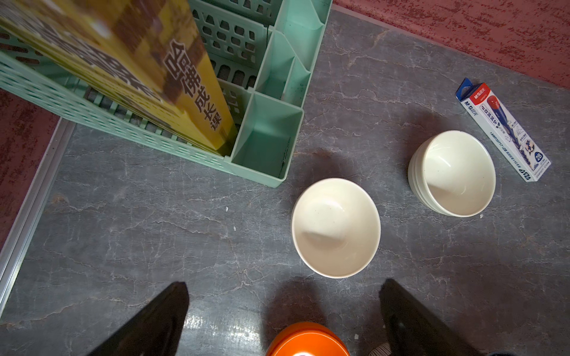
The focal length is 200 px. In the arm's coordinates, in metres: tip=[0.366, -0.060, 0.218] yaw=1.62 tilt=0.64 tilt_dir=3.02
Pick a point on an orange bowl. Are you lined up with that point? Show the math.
Orange bowl: pixel (305, 339)
Going straight down, the gripper lands at: (265, 236)
Gap right in the image ≈ 0.048 m
Gap up in the image ≈ -0.110 m
Image right, in the arm's axes = (cos(yaw), sin(yaw)) = (cos(1.62), sin(1.62)) = (-0.049, 0.999)
Image up, in the arm's axes = (-sin(yaw), cos(yaw)) = (-0.999, -0.049)
Move = gap right * image right + gap up * image up = 0.048 * (-0.049, 0.999) + (-0.110) * (-0.999, -0.049) = (0.108, 0.053) m
New position = tip + move = (0.366, -0.060) + (0.108, 0.053) = (0.474, -0.007) m
Length of the move = sqrt(0.108^2 + 0.053^2) = 0.120 m
Lined up (within 0.02 m)? 0.120 >= 0.02, so no
